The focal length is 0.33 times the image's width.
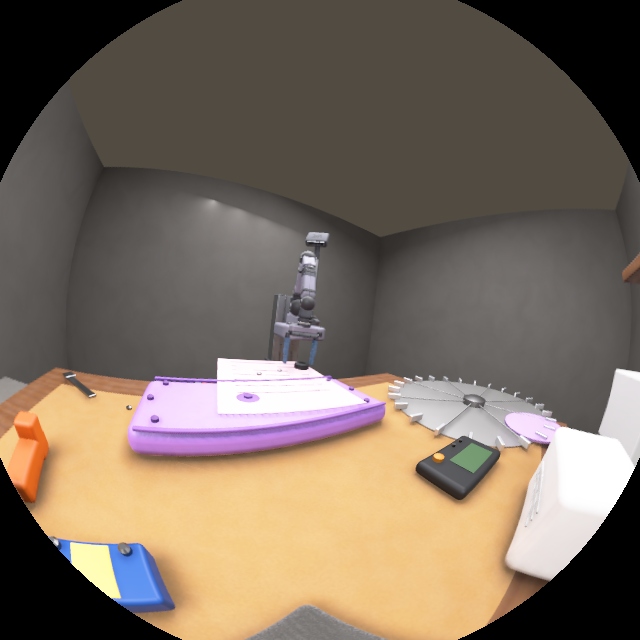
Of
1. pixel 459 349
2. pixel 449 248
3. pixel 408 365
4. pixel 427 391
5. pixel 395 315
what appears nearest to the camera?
pixel 427 391

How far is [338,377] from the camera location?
11.724 feet

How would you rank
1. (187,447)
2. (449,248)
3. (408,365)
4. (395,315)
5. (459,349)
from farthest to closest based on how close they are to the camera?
(395,315) → (408,365) → (449,248) → (459,349) → (187,447)

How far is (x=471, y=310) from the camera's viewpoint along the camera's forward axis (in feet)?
7.64

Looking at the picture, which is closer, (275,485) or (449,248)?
(275,485)

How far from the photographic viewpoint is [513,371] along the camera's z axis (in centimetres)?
173.2

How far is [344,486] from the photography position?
0.33 metres

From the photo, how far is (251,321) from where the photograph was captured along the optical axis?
2.69 meters

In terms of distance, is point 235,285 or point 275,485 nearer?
point 275,485

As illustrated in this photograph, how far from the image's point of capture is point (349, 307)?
3569mm

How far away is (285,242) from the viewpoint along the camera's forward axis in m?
2.84

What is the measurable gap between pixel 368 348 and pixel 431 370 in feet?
4.51

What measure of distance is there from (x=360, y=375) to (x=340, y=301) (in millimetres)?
1492

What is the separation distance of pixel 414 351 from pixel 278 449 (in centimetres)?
309.3

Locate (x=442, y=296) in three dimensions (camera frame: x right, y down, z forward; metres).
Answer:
(1.814, -0.348, 2.733)

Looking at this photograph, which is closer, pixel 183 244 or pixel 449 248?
pixel 183 244

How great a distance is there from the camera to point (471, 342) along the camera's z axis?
2.29 metres

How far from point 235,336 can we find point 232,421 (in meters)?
2.36

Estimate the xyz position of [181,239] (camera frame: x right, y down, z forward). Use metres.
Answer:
(-1.715, -0.997, 2.073)

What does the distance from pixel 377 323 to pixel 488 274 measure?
7.106 ft

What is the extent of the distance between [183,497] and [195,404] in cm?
25.8

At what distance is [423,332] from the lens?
2.97 metres

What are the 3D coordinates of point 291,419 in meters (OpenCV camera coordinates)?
(-0.070, 0.244, 0.472)
